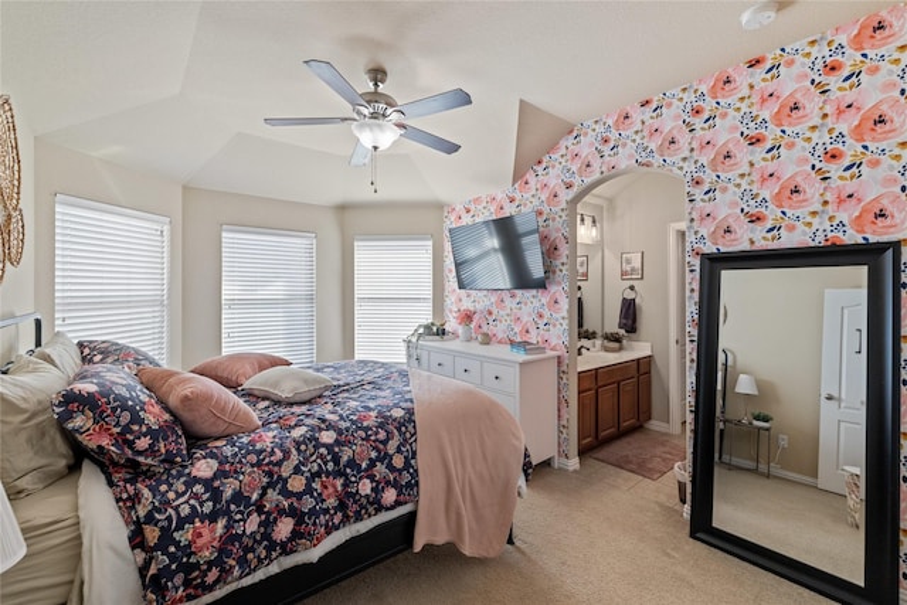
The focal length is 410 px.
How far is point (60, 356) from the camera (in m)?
1.89
